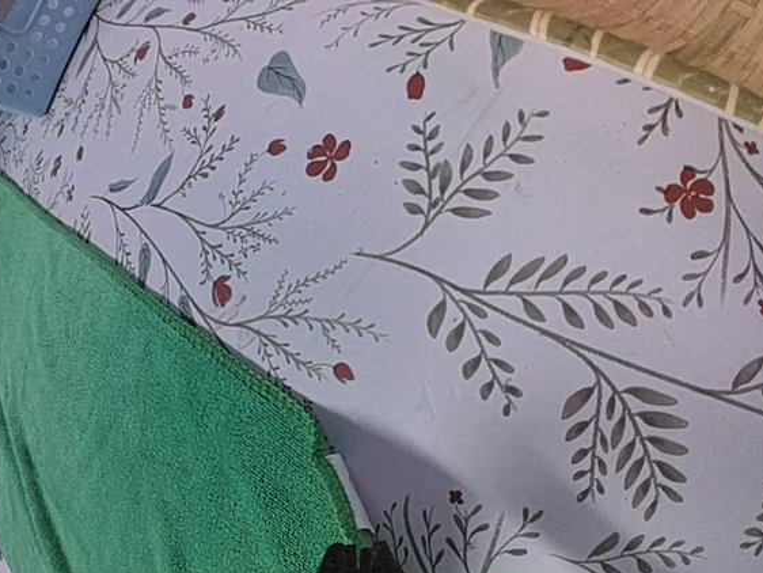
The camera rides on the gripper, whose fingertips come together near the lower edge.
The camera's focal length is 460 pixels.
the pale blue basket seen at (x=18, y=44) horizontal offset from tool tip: Left 25.1 cm.
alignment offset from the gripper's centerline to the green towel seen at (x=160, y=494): Left 7.9 cm, down 4.9 cm.
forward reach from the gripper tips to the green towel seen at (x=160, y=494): 6.2 cm.
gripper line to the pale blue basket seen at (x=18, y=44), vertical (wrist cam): Up 17.5 cm.
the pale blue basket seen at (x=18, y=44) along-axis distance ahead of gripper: 24.6 cm.
